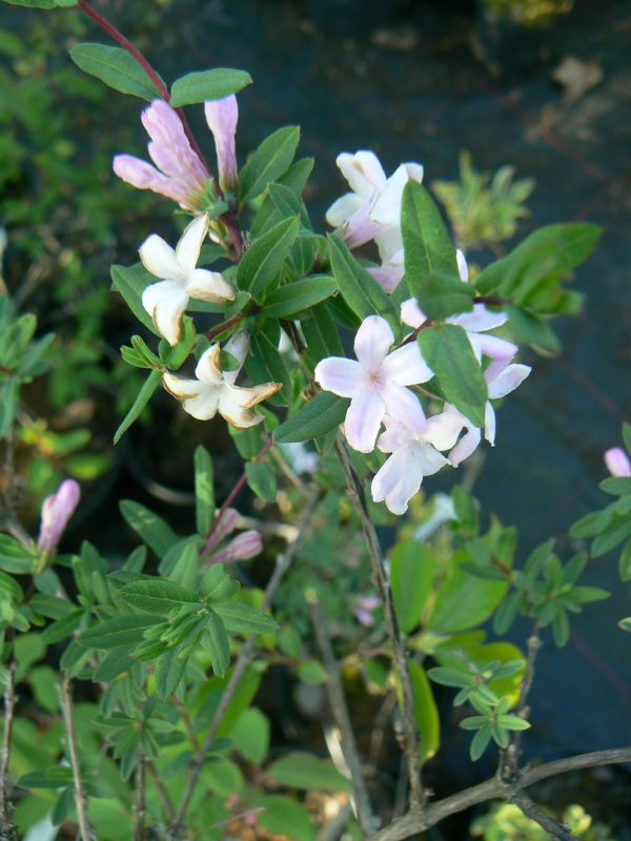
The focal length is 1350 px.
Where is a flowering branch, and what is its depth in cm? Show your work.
Position in the image: (389, 627)
Edges: (339, 437), (421, 806)
Size in the image = sqrt((421 - 339)**2 + (806 - 437)**2) = 378 px
Actual size ~ 4.7 cm
Distance = focal length * actual size / size in the image = 1350 * 4.7 / 378 = 16.8 cm
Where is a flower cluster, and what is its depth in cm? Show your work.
Position in the image: (404, 363)
Edges: (366, 151), (404, 511)
Size in the image = sqrt((404 - 366)**2 + (511 - 151)**2) = 362 px
Actual size ~ 3.8 cm
Distance = focal length * actual size / size in the image = 1350 * 3.8 / 362 = 14.2 cm
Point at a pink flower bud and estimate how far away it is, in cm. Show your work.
Position in the image: (224, 138)
Edges: (221, 99), (228, 189)
Size in the image = sqrt((228 - 221)**2 + (189 - 99)**2) = 90 px
Actual size ~ 1.1 cm
Distance = focal length * actual size / size in the image = 1350 * 1.1 / 90 = 16.5 cm
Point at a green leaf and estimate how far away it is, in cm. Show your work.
Position in the image: (431, 258)
Edges: (408, 181), (448, 315)
Size in the image = sqrt((448 - 408)**2 + (315 - 181)**2) = 140 px
Actual size ~ 1.4 cm
Distance = focal length * actual size / size in the image = 1350 * 1.4 / 140 = 13.5 cm
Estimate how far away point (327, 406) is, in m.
0.145
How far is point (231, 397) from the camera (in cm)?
14.4
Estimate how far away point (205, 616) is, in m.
0.155
